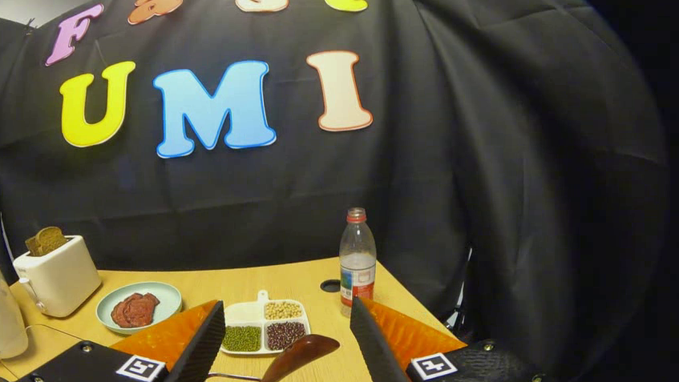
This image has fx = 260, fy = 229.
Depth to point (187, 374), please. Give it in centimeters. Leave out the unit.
6.1
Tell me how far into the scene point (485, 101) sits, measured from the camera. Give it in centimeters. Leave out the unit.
60.8
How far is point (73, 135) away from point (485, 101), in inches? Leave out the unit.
52.1
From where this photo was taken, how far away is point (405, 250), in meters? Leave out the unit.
0.795
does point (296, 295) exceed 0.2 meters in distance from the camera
Yes
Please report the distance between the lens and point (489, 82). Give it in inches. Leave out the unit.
23.3
